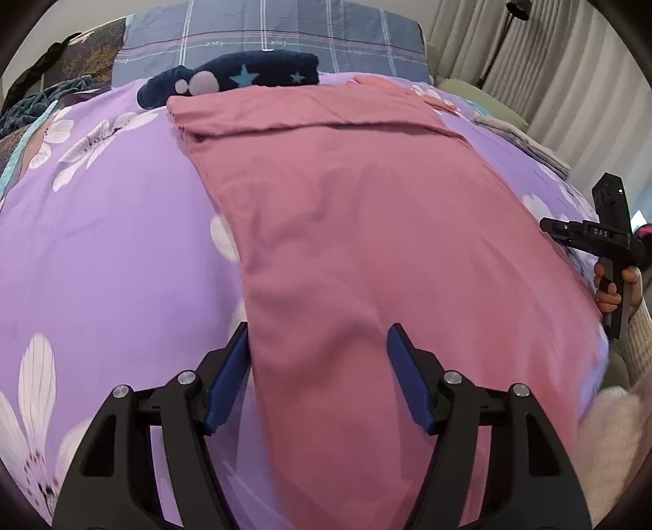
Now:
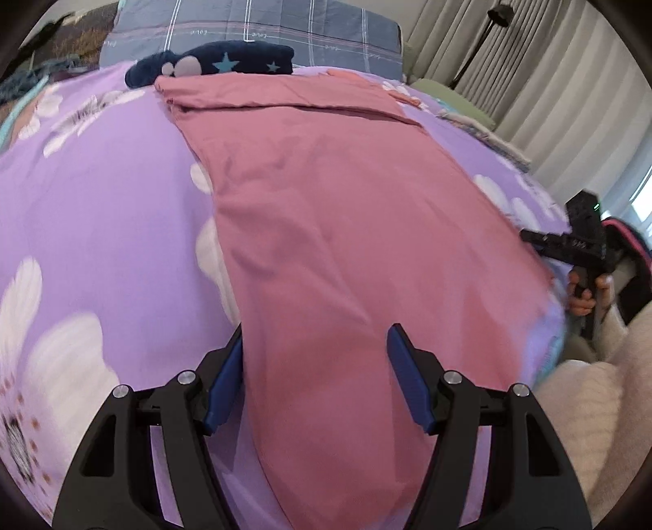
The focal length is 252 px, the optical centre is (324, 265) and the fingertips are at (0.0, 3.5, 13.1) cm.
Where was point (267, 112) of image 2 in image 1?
[297, 135]
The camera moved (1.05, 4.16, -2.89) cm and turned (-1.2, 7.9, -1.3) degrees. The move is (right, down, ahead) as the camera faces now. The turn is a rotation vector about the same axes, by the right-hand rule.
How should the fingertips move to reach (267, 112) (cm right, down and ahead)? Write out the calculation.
Same point in image 1: (297, 135)
Lens distortion: too large to triangulate
Estimated depth ~ 24.9 cm
Right of the camera ~ -6.6 cm
Down from the camera ~ -17.8 cm
Offset = (right, down, depth) - fingertips = (-6.6, -17.8, 24.9) - (0.0, 3.5, 13.1) = (-6.6, -21.3, 11.8) cm
Between the fingers? no
